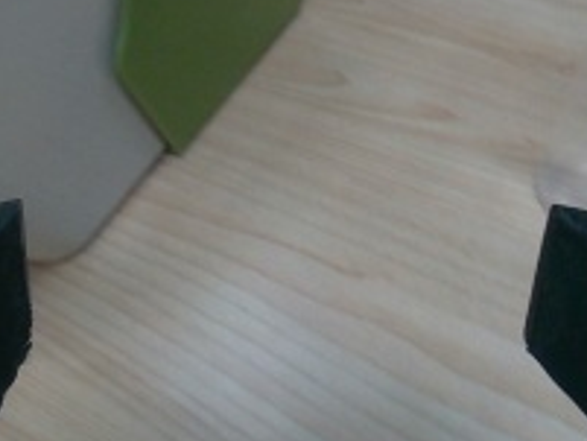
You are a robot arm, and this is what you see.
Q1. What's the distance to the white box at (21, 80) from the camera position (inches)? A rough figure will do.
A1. 6 in

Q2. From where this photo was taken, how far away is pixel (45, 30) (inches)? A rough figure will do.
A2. 6 in

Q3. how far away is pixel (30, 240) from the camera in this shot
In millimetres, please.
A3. 190 mm

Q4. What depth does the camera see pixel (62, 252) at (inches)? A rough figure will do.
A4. 8 in

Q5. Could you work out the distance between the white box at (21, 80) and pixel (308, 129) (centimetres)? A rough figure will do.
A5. 14 cm

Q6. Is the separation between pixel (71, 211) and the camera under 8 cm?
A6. No

